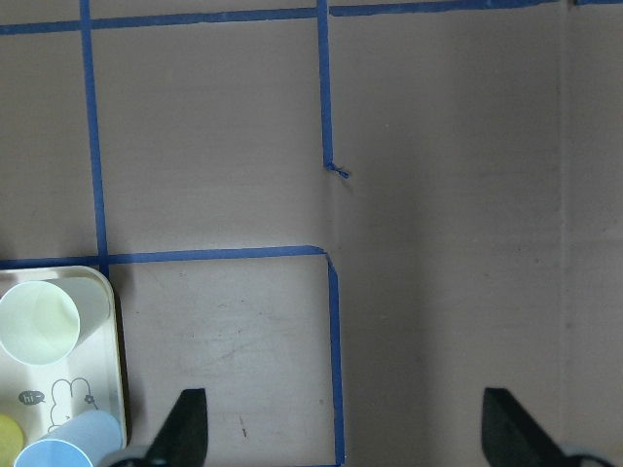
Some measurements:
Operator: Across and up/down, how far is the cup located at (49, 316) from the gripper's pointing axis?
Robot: Left: 29.5 centimetres and down: 6.4 centimetres
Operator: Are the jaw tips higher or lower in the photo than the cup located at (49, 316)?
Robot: Lower
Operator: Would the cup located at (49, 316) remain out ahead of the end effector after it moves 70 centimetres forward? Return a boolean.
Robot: False
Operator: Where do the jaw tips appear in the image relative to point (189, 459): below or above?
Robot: Above
